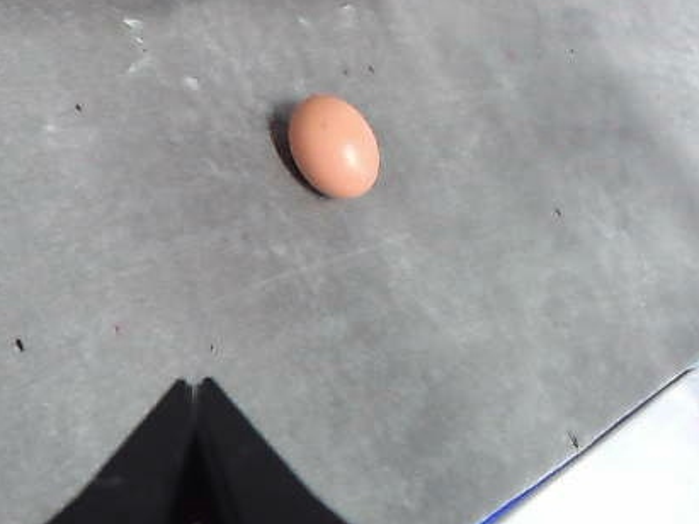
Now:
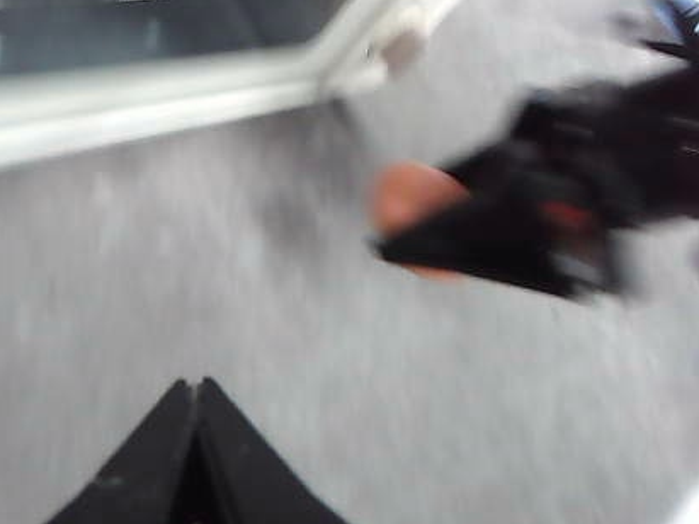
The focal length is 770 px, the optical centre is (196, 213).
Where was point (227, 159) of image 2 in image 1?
[256, 16]
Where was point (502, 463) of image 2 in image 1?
[485, 332]
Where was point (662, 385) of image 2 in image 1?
[644, 293]
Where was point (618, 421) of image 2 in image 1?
[598, 316]
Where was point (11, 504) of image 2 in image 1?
[24, 281]
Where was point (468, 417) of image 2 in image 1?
[458, 287]
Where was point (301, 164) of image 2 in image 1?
[327, 32]
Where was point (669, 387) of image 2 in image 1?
[651, 296]
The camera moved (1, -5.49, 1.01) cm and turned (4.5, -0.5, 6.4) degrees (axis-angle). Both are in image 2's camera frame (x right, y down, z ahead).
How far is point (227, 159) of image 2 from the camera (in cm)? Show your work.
Match in image 1: (256, 16)
Lens distortion: small
Without the rotation = (256, 16) rotated by (-4.5, 0.5, -6.4) degrees = (243, 73)
Shift in y = 73 − 159 = -86 px
Pixels from centre = 73 − 213 = -140 px
Depth = (focal length × move down − pixels from centre × move ahead) ÷ shift = (770 × (-5.49) − (-140) × 1.01) ÷ (-86) = (-4227.3 − (-141.4)) ÷ (-86) = -4085.9 ÷ (-86) = 47.5 cm
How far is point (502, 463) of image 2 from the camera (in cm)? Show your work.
Match in image 1: (485, 332)
Lens distortion: small
Without the rotation = (485, 332) rotated by (-4.5, 0.5, -6.4) degrees = (512, 361)
Shift in y = 361 − 463 = -102 px
Pixels from centre = 361 − 213 = 148 px
Depth = (focal length × move down − pixels from centre × move ahead) ÷ shift = (770 × (-5.49) − 148 × 1.01) ÷ (-102) = (-4227.3 − 149.48) ÷ (-102) = -4376.78 ÷ (-102) = 42.9 cm
